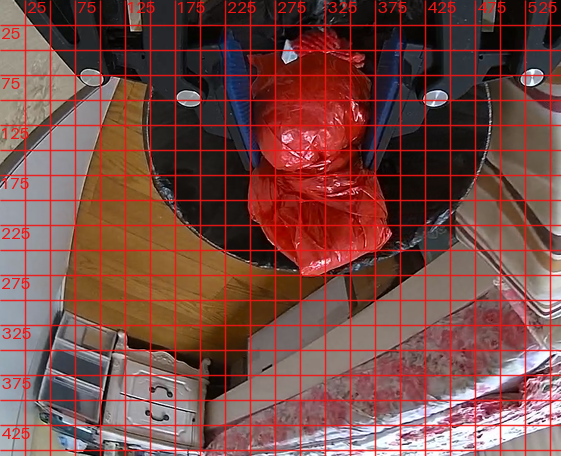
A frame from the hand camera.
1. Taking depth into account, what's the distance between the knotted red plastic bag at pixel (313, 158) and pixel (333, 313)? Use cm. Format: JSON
{"value_cm": 108.6}
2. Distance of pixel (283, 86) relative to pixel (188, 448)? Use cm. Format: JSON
{"value_cm": 169.0}
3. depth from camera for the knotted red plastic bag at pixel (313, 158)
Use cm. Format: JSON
{"value_cm": 10.4}
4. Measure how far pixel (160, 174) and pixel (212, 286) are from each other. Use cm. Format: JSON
{"value_cm": 106.2}
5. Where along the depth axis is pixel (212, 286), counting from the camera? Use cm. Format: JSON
{"value_cm": 125.8}
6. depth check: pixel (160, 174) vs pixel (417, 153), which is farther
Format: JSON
{"value": "pixel (417, 153)"}
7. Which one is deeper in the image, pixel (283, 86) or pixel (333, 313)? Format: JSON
{"value": "pixel (333, 313)"}
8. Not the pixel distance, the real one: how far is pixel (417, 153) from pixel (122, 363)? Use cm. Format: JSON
{"value_cm": 163.2}
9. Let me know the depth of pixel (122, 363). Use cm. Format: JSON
{"value_cm": 141.2}
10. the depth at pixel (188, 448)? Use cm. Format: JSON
{"value_cm": 129.4}
